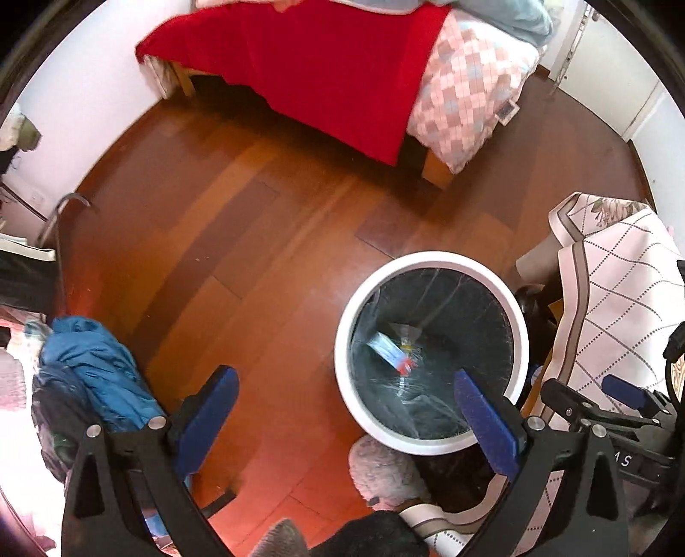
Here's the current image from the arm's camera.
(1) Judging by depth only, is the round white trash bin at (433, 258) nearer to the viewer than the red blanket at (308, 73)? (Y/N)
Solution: Y
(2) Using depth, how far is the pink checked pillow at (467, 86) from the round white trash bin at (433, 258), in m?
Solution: 0.340
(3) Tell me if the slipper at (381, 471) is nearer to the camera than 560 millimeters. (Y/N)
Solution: Y
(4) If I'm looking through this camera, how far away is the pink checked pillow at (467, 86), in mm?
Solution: 321
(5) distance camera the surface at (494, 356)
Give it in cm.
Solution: 33.3
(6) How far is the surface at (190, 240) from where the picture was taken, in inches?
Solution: 25.6
